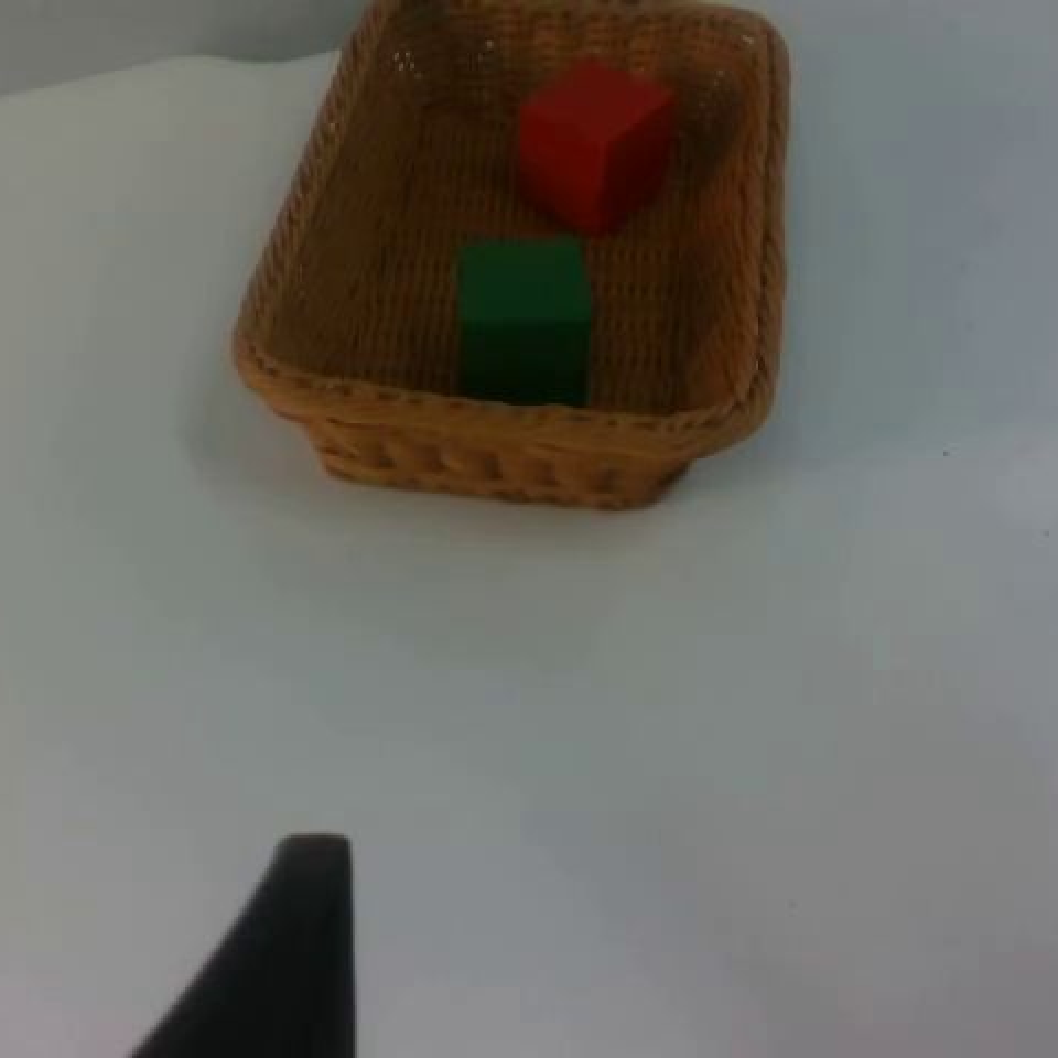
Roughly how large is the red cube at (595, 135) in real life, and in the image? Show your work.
Physical span ~ 6.8 cm
Edges: (566, 221), (618, 71)
Span in pixels = sqrt((618 - 566)**2 + (221 - 71)**2) = 159 px
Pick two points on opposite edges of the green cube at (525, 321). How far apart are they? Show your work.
Physical span ~ 4.8 cm
Edges: (459, 321), (589, 321)
Span in pixels = 589 - 459 = 130 px
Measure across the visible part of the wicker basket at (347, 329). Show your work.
Physical span ~ 19.4 cm
Edges: (277, 224), (782, 267)
Span in pixels = sqrt((782 - 277)**2 + (267 - 224)**2) = 507 px
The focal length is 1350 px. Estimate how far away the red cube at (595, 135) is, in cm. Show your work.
Distance = focal length * physical span / span in pixels = 1350 * 6.8 / 159 = 57.7 cm
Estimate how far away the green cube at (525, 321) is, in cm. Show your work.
Distance = focal length * physical span / span in pixels = 1350 * 4.8 / 130 = 49.8 cm
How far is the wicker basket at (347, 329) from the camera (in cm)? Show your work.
Distance = focal length * physical span / span in pixels = 1350 * 19.4 / 507 = 51.7 cm
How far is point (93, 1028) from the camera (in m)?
0.40
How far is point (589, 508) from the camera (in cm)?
51.8
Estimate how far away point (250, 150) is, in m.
0.68
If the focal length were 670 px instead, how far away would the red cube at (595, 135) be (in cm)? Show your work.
Distance = focal length * physical span / span in pixels = 670 * 6.8 / 159 = 28.7 cm
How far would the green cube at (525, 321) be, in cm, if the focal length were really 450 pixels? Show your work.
Distance = focal length * physical span / span in pixels = 450 * 4.8 / 130 = 16.6 cm
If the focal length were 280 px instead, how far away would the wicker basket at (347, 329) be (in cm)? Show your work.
Distance = focal length * physical span / span in pixels = 280 * 19.4 / 507 = 10.7 cm
